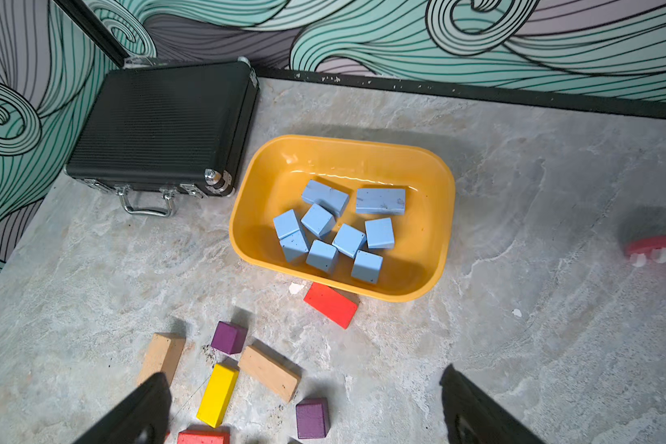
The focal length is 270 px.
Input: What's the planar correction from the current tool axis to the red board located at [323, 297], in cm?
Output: Shift 2.8cm right and 12.8cm down.
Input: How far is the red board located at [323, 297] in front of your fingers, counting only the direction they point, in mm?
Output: Still 202mm.
